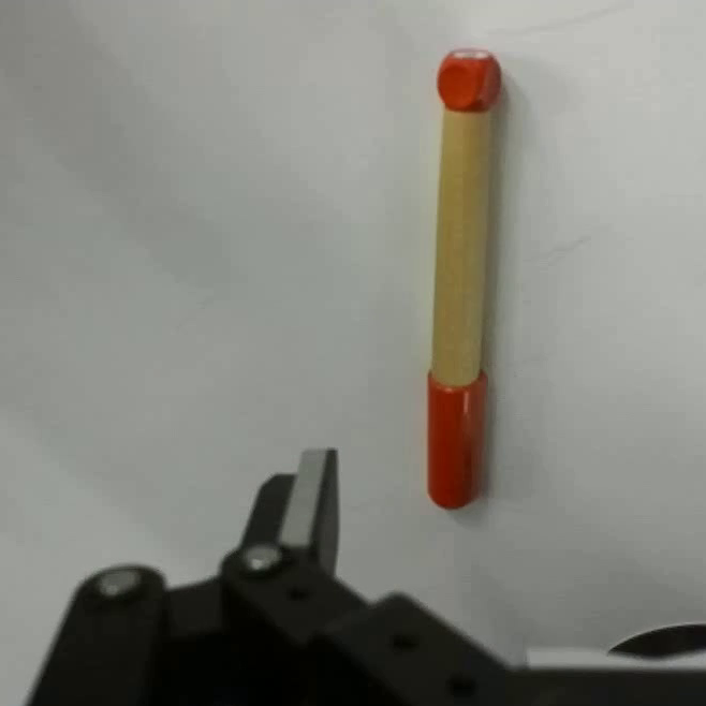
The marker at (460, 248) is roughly 1.4 centimetres across.
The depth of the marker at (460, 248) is 19.4 centimetres.
